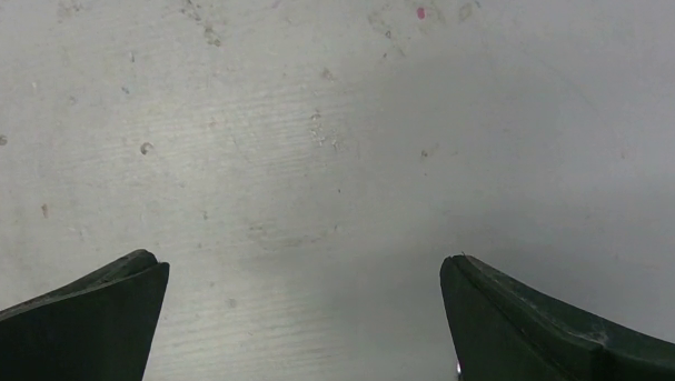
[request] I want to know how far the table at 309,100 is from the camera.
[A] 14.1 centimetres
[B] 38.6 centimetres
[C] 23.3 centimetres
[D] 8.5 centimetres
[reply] [C]
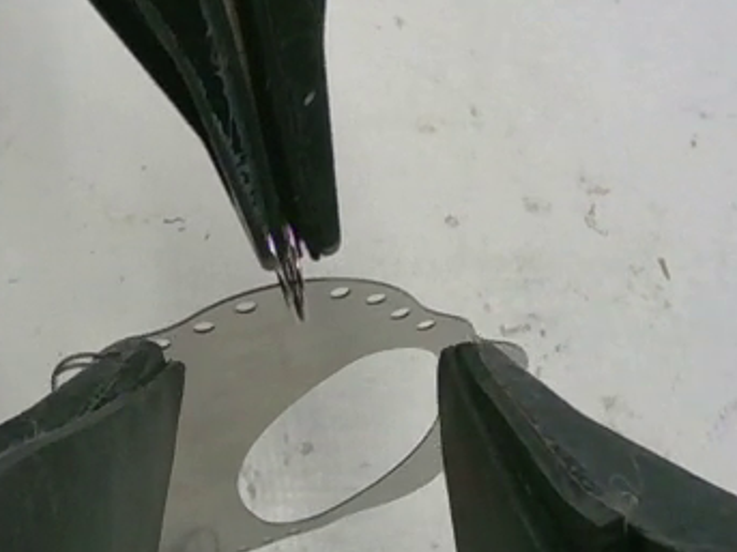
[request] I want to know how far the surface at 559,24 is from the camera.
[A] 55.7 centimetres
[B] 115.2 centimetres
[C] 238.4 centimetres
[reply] [A]
